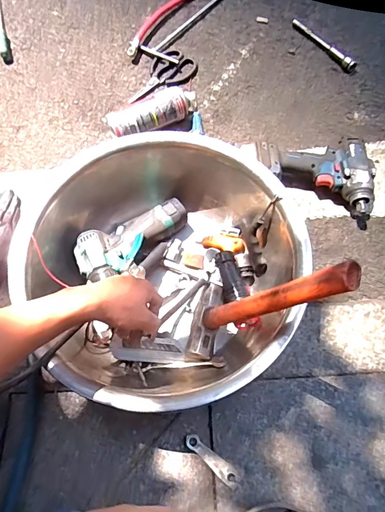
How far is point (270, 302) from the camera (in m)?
0.48
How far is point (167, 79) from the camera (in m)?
0.87
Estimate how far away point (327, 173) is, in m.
0.69
